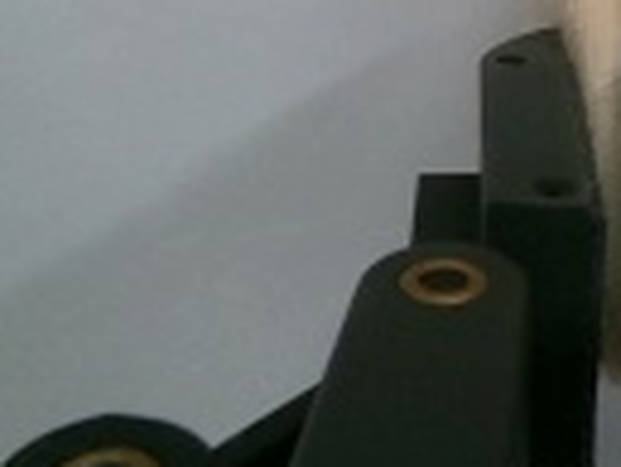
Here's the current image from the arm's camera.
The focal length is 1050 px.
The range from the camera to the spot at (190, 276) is 112 millimeters.
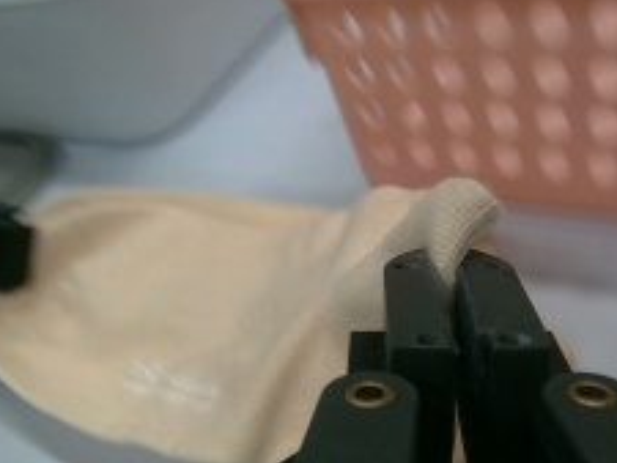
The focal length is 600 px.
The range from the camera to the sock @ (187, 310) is 197 millimeters.
